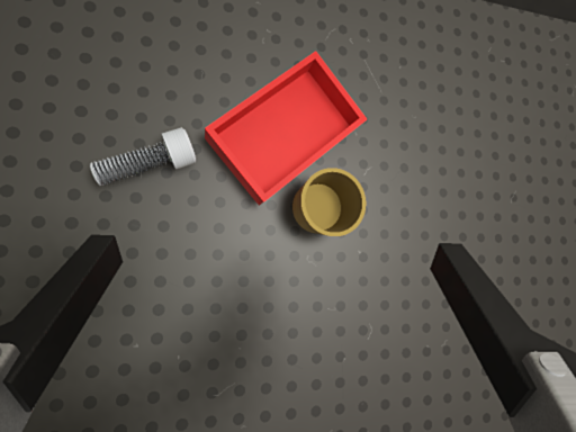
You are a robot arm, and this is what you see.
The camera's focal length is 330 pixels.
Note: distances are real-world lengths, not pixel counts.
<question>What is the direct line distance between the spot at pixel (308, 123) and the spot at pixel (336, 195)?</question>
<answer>60 millimeters</answer>
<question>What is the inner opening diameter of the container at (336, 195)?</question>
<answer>41 millimeters</answer>
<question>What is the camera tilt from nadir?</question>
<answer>15°</answer>
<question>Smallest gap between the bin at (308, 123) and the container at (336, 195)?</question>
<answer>7 millimeters</answer>
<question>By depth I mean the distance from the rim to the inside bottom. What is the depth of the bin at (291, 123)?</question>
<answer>18 millimeters</answer>
